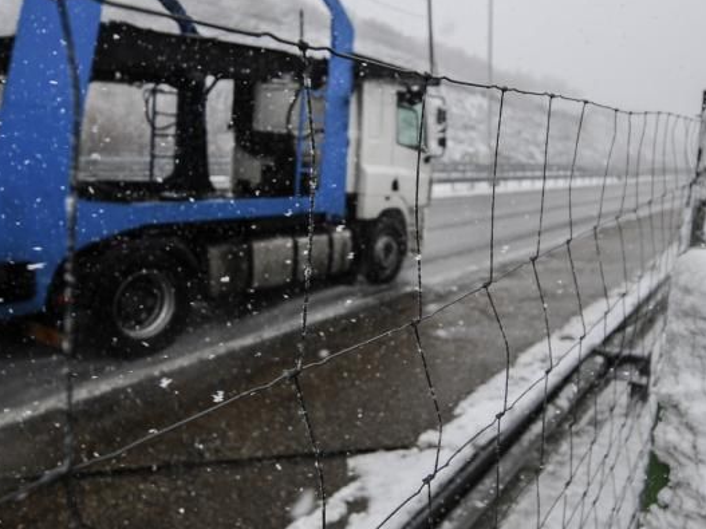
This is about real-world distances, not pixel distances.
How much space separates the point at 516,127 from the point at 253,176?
60.3m

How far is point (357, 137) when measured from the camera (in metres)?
7.22

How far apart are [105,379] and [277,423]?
5.02 feet

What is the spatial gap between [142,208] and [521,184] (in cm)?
2523

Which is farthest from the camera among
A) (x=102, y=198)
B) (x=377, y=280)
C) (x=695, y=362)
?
(x=377, y=280)

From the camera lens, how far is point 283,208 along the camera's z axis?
257 inches

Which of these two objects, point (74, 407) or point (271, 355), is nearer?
point (74, 407)

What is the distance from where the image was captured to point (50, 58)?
4.40 meters

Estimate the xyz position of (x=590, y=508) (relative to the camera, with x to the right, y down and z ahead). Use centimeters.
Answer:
(118, 121, 320)

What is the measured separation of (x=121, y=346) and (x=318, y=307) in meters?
2.34

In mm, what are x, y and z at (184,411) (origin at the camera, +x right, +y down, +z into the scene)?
(-1107, 969, 4294)

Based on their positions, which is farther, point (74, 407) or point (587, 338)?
point (587, 338)

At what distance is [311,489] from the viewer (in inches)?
135

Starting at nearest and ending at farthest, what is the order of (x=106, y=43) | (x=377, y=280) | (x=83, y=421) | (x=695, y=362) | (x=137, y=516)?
(x=695, y=362)
(x=137, y=516)
(x=83, y=421)
(x=106, y=43)
(x=377, y=280)

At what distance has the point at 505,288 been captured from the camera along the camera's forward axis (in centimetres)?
810

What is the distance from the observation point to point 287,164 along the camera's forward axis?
298 inches

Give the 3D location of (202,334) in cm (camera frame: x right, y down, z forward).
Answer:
(-137, 64, 599)

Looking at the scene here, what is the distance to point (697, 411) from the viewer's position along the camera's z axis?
76.2 inches

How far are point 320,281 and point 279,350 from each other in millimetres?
2157

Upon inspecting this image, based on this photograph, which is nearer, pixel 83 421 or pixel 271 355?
pixel 83 421

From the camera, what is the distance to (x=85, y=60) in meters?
4.71

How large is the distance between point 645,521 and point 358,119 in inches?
224

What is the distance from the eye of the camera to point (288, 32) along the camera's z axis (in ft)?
128
